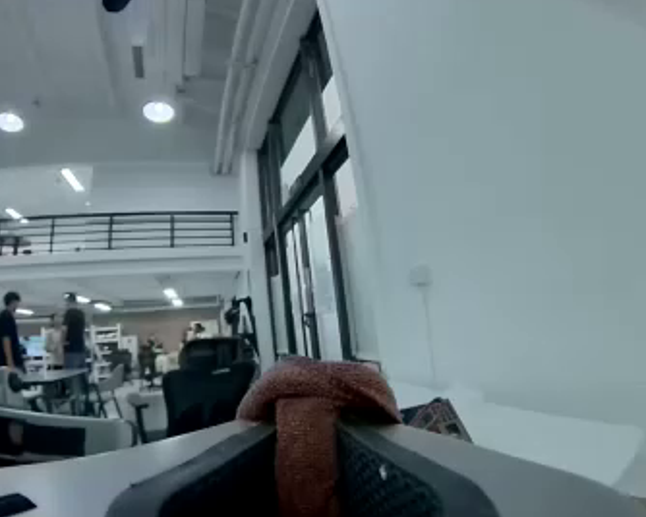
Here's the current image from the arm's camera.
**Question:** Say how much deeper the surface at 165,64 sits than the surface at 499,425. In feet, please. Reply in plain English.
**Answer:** The front-to-back separation from the surface at 499,425 back to the surface at 165,64 is 10.7 feet.

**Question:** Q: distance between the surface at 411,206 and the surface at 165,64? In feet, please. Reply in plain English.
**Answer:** The straight-line distance between the surface at 411,206 and the surface at 165,64 is 16.0 feet.

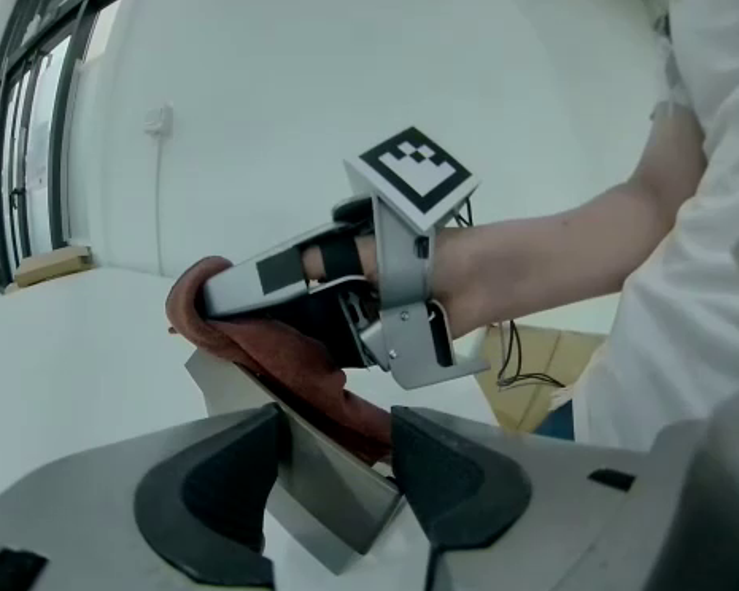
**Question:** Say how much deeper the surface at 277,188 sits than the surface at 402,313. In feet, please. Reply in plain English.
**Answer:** The front-to-back separation from the surface at 402,313 back to the surface at 277,188 is 1.4 feet.

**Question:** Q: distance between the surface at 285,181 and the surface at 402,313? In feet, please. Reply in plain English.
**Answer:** The straight-line distance between the surface at 285,181 and the surface at 402,313 is 1.9 feet.

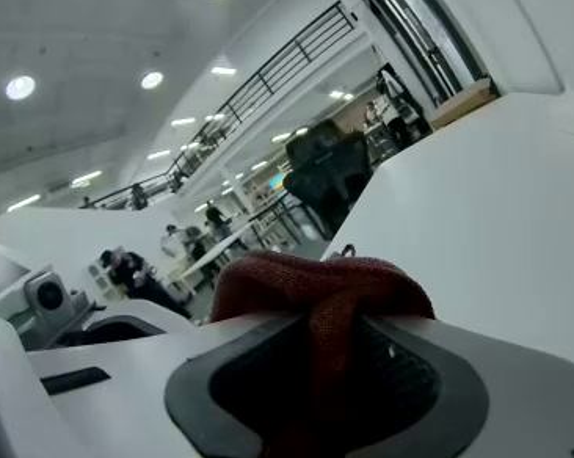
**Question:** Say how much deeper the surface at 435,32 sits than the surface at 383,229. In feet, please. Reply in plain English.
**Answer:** The front-to-back separation from the surface at 383,229 back to the surface at 435,32 is 3.4 feet.

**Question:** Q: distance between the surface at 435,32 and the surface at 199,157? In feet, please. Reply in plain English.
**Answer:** The straight-line distance between the surface at 435,32 and the surface at 199,157 is 20.2 feet.

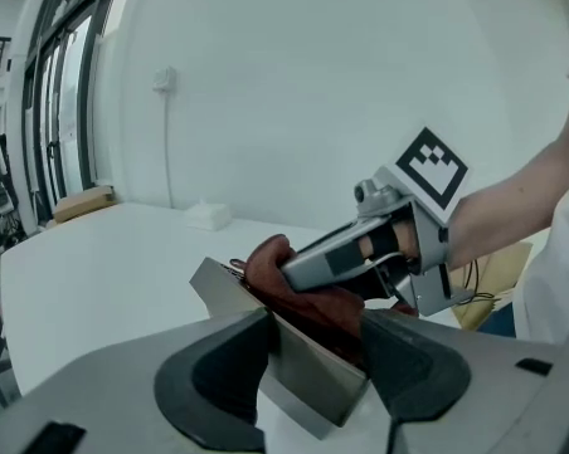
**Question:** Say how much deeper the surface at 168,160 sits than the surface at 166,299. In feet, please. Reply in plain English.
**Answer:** The front-to-back separation from the surface at 166,299 back to the surface at 168,160 is 1.4 feet.

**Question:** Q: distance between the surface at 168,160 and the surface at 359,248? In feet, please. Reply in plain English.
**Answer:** The straight-line distance between the surface at 168,160 and the surface at 359,248 is 2.7 feet.

